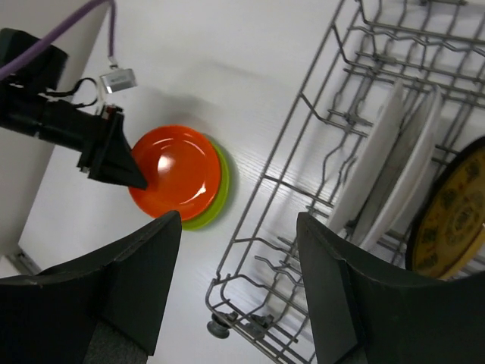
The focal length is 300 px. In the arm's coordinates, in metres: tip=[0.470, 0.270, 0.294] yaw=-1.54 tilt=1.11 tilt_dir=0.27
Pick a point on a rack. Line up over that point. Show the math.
Rack: pixel (303, 152)
Where the gripper would land: (335, 229)
Gap right in the image ≈ -0.037 m
Gap up in the image ≈ 0.107 m
Image right, in the arm's axes = (cos(yaw), sin(yaw)) = (cos(-1.54), sin(-1.54)) = (0.031, -1.000)
Image up, in the arm's axes = (-sin(yaw), cos(yaw)) = (1.000, 0.031)
Move = gap right × image right + gap up × image up = -0.037 × (0.031, -1.000) + 0.107 × (1.000, 0.031) = (0.106, 0.040) m
New position = tip + move = (0.470, 0.270) + (0.106, 0.040) = (0.576, 0.310) m
Length of the move = √(0.106² + 0.040²) = 0.113 m
Lined up before moving (within 0.02 m)? 0.113 ≥ 0.02, so no
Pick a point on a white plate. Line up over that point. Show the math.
White plate: pixel (375, 152)
Where the gripper would land: (335, 229)
Gap right in the image ≈ 0.062 m
Gap up in the image ≈ 0.054 m
Image right, in the arm's axes = (cos(yaw), sin(yaw)) = (cos(-1.54), sin(-1.54)) = (0.031, -1.000)
Image up, in the arm's axes = (-sin(yaw), cos(yaw)) = (1.000, 0.031)
Move = gap right × image right + gap up × image up = 0.062 × (0.031, -1.000) + 0.054 × (1.000, 0.031) = (0.056, -0.060) m
New position = tip + move = (0.470, 0.270) + (0.056, -0.060) = (0.526, 0.210) m
Length of the move = √(0.056² + (-0.060)²) = 0.082 m
Lined up before moving (within 0.02 m)? 0.082 ≥ 0.02, so no
